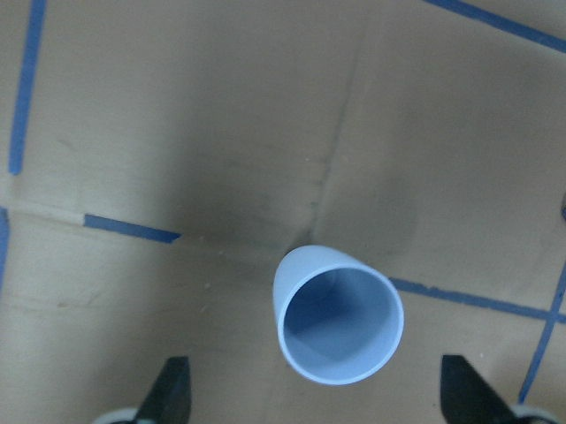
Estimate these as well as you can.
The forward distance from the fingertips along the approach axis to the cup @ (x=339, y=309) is 16 centimeters.
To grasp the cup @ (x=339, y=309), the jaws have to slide right.
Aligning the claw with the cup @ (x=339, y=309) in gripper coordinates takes 3 centimeters to the right and 4 centimeters down.
